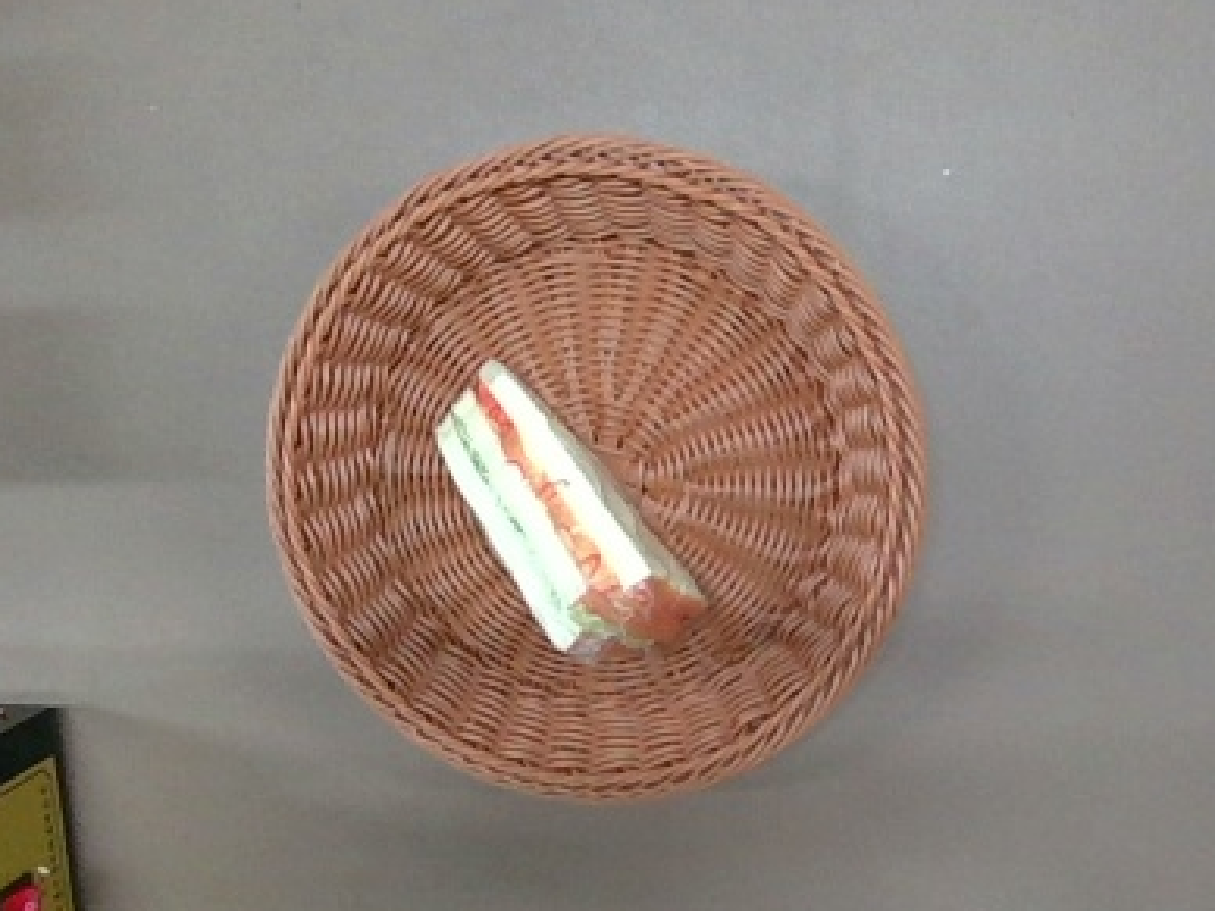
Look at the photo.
The sandwich at pixel (568,514) appears at a camera distance of 50.0 cm.
A string stretched from the sandwich at pixel (568,514) to the basket at pixel (778,277) would measure 14.7 cm.
Measured from the camera, the basket at pixel (778,277) is 54.0 cm away.
The real-world width of the basket at pixel (778,277) is close to 29.3 cm.
